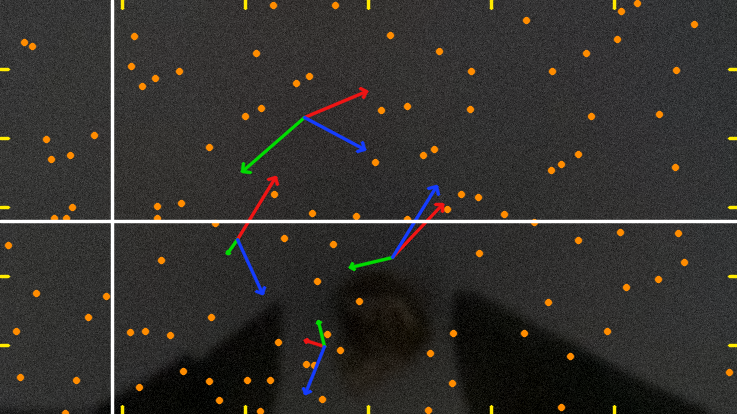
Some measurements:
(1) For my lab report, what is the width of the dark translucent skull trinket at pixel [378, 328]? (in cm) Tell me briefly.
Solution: I'd say 2.0 cm.
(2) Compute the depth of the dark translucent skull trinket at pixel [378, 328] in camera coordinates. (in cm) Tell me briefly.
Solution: It's about 10.3 cm away.
